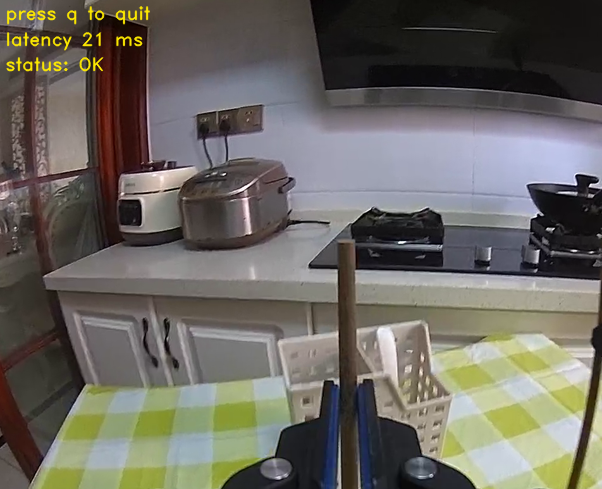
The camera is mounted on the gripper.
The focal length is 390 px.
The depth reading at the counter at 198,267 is 85.6 cm.
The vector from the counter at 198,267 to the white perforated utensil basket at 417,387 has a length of 61.4 cm.
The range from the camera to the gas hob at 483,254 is 69.8 cm.
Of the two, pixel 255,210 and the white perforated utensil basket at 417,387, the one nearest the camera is the white perforated utensil basket at 417,387.
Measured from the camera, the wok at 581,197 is 67.7 cm away.
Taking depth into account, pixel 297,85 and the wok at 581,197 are 90.3 cm apart.
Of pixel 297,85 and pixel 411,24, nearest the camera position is pixel 411,24.
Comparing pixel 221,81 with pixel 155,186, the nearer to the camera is pixel 155,186.
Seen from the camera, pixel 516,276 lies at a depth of 63.9 cm.
